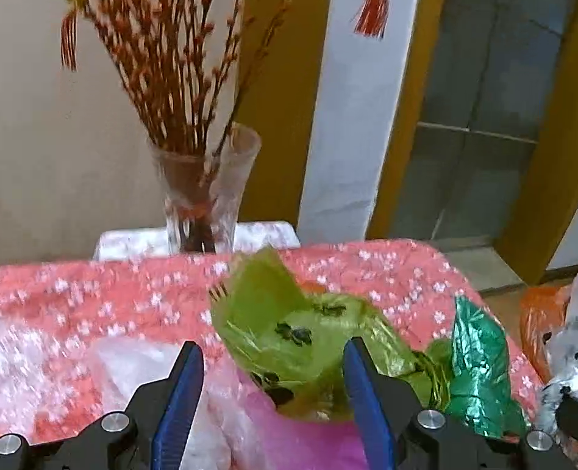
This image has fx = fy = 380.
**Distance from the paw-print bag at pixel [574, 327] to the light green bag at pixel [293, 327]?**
It's about 7 inches.

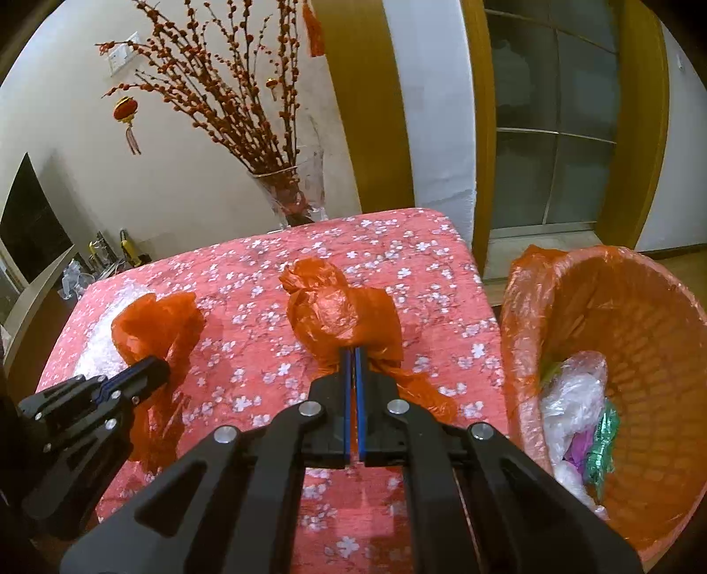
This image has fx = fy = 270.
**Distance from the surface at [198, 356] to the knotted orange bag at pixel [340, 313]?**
It's about 6 inches.

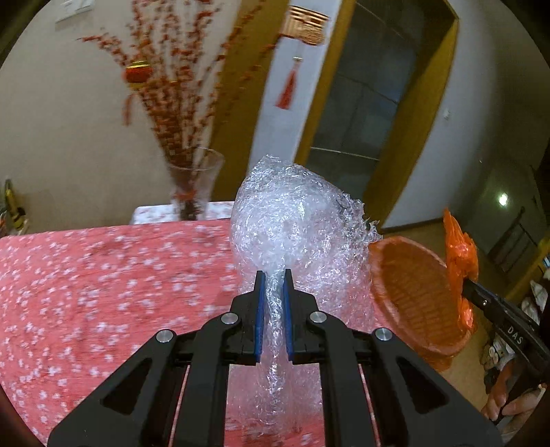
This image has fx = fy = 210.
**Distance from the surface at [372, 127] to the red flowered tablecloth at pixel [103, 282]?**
It's about 64 inches.

